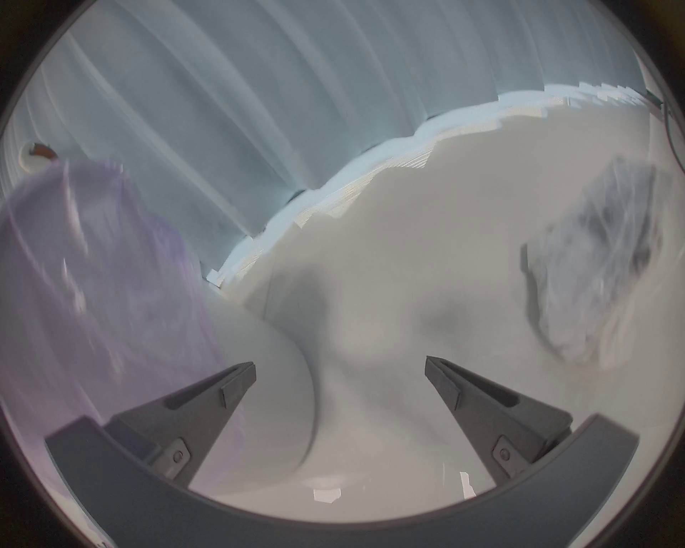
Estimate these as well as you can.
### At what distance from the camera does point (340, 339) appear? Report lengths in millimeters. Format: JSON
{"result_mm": 184}

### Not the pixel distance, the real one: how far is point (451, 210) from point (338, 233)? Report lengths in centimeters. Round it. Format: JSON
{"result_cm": 17}

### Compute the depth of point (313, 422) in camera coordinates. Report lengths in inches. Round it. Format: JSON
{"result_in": 5}

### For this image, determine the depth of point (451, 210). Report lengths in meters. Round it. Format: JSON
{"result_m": 0.20}

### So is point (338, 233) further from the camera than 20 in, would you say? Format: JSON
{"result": false}

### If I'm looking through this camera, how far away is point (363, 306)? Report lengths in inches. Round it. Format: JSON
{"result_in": 8}

